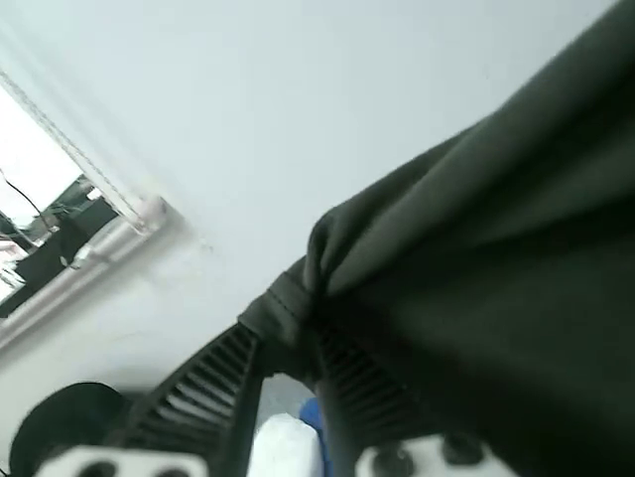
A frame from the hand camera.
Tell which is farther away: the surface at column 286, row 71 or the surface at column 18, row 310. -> The surface at column 18, row 310.
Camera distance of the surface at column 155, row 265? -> 651mm.
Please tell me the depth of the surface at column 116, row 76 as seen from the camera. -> 516mm.
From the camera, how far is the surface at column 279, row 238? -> 596mm.
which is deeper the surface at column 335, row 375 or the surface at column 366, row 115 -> The surface at column 366, row 115.
